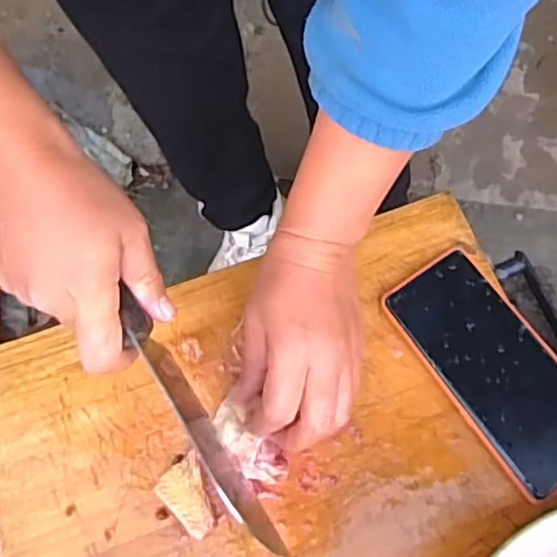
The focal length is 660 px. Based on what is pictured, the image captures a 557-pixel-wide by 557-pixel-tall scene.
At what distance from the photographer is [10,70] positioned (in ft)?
1.11

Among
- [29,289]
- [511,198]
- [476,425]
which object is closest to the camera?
[29,289]

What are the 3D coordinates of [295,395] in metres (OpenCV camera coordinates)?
(0.011, 0.062, 0.382)

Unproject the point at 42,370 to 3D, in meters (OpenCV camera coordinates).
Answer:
(-0.156, 0.058, 0.475)

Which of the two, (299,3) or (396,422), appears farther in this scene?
(299,3)

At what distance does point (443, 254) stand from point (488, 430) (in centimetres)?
12.6

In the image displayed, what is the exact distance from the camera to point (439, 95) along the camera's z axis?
0.32m

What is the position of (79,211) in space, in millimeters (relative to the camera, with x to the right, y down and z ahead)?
(-101, -36, 348)

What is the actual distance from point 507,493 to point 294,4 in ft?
1.37

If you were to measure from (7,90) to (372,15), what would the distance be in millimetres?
187

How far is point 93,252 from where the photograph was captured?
349 millimetres

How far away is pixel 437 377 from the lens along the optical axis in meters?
0.45

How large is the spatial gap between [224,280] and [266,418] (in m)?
0.13

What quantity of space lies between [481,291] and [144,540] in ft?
0.88

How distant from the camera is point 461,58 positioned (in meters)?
0.30

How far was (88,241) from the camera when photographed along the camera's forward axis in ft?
1.14

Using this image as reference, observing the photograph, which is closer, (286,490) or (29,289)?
(29,289)

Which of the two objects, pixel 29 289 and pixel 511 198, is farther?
pixel 511 198

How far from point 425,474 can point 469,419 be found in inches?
1.76

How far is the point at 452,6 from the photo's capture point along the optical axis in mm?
274

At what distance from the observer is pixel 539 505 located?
421 mm

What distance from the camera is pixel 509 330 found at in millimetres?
453

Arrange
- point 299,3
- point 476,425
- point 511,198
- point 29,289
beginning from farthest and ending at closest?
point 511,198 → point 299,3 → point 476,425 → point 29,289
